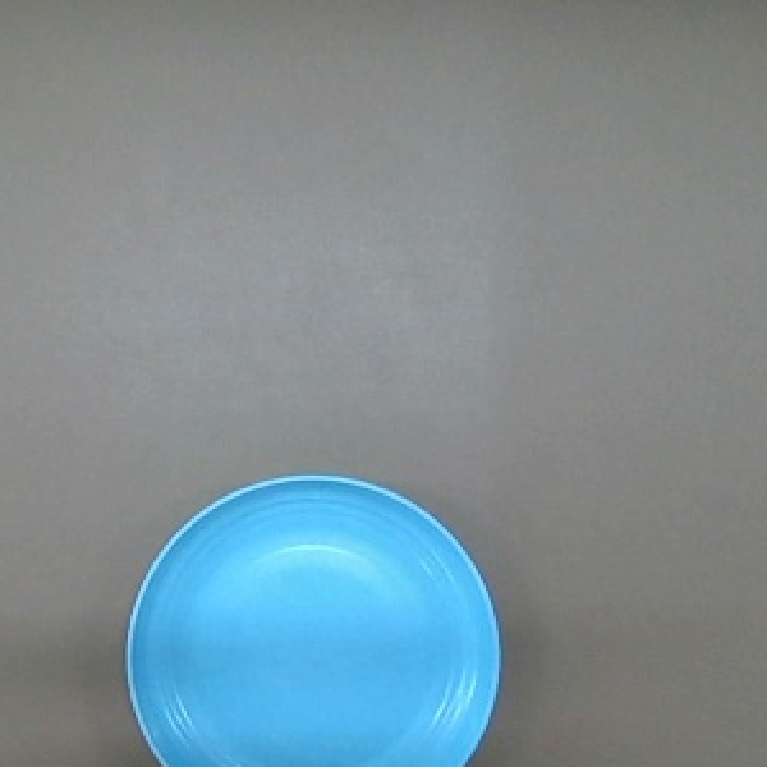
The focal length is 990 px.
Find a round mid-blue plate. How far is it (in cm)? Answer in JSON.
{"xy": [315, 632], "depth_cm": 54.0}
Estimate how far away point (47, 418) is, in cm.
54.4
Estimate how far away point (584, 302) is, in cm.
52.9
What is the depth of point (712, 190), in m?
0.522
